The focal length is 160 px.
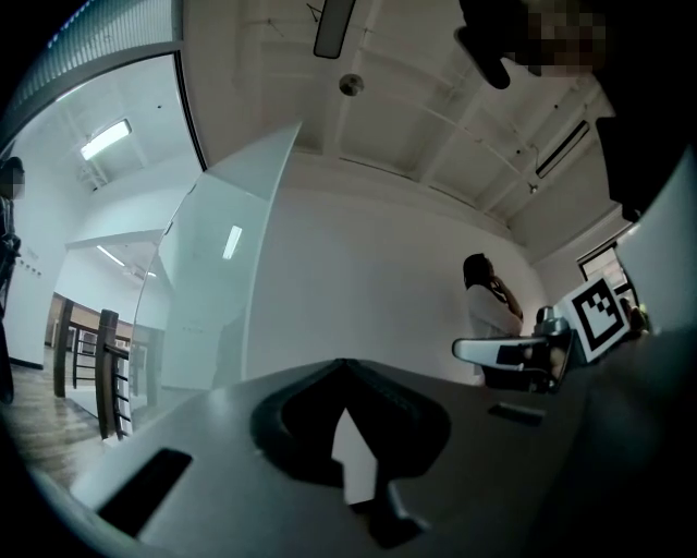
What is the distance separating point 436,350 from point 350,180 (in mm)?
1999

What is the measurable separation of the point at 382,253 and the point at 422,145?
6.328ft

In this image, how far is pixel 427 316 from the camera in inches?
43.67

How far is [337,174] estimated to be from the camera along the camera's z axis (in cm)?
183.7

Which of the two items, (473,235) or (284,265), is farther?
(473,235)

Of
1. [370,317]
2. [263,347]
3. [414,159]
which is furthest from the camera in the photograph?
[414,159]

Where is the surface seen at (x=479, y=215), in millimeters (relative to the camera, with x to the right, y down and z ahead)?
(2474, -1205, 2465)

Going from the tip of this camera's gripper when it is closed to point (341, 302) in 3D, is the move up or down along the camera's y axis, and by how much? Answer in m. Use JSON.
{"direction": "down", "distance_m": 0.089}

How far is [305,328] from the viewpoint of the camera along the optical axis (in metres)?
0.91

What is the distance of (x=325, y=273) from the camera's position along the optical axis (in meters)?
1.08

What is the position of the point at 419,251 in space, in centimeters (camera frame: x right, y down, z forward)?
(63.8, -25.0, 136.1)

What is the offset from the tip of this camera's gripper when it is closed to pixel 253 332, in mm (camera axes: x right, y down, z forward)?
(-540, 249, 728)

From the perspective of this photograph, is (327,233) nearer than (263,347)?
No

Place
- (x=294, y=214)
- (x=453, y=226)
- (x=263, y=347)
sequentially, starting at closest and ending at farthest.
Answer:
(x=263, y=347)
(x=294, y=214)
(x=453, y=226)

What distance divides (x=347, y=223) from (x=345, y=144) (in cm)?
149.9

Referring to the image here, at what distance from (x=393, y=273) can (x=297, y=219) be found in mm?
840

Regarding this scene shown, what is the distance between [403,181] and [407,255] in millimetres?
1529

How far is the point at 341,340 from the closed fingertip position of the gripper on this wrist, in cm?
86.8

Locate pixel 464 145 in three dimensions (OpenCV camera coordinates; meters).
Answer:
(1.676, -1.919, 1.656)

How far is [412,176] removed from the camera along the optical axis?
218.5 cm

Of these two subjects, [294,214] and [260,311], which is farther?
[294,214]

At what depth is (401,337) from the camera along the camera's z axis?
3.293 ft

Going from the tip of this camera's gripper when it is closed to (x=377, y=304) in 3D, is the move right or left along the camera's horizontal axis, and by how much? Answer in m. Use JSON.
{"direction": "right", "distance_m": 0.192}

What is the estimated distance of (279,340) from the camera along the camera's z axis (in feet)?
2.80

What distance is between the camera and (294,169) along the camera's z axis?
169.6 centimetres

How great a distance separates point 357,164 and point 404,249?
1.57m

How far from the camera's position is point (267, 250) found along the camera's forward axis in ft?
3.45
